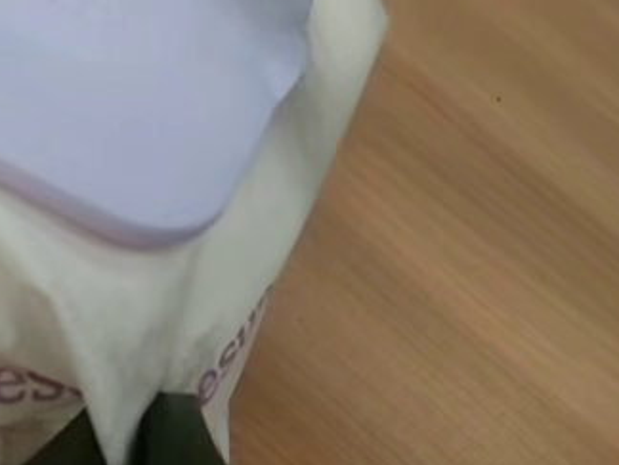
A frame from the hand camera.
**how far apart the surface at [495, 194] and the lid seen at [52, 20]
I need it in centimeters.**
around 21.1 centimeters

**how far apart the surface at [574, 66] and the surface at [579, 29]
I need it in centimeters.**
around 4.0 centimeters

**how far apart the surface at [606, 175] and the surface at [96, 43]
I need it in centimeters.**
around 28.1 centimeters

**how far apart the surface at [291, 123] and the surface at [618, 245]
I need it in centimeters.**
around 21.1 centimeters

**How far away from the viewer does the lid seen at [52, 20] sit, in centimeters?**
around 12.1 centimeters

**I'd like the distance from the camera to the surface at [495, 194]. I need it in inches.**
around 11.7 inches

